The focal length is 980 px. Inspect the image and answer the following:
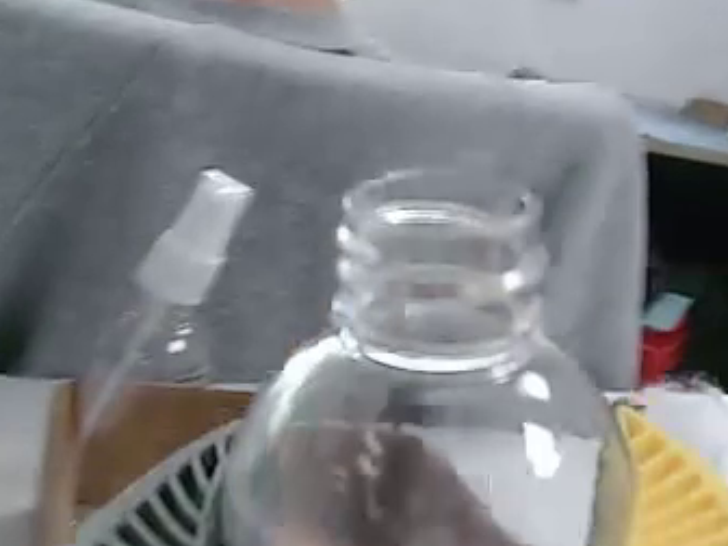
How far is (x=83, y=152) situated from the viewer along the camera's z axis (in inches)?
18.62

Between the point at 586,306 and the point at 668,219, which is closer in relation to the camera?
the point at 586,306

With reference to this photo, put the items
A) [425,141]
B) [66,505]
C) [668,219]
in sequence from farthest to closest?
[668,219] > [425,141] > [66,505]

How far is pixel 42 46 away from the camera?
1.476 feet

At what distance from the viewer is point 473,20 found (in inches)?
126.64

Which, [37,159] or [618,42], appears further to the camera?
[618,42]

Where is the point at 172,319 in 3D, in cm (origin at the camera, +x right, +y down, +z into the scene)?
(-7.3, 1.8, 37.5)

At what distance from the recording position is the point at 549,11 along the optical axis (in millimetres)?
3225

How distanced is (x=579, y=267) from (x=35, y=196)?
1.053 feet

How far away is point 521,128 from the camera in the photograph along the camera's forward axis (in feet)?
1.763

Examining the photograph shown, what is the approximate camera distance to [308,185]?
518 millimetres

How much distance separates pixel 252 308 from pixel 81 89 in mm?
150

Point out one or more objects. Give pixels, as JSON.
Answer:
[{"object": "bottle", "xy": [421, 516]}]

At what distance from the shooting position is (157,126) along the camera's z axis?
476 mm

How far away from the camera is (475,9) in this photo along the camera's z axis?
126.12 inches

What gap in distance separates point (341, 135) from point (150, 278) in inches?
6.80

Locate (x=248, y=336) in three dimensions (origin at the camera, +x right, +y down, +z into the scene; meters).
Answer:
(-0.064, 0.035, 0.547)

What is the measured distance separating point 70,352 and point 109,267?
57 mm
